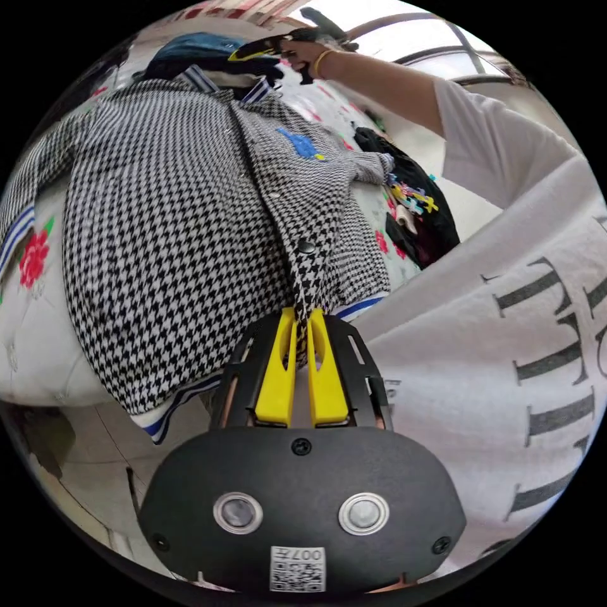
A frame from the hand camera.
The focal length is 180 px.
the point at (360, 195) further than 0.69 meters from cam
no
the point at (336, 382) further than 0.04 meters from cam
yes
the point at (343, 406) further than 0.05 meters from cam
yes
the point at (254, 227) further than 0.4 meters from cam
no
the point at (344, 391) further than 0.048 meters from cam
yes
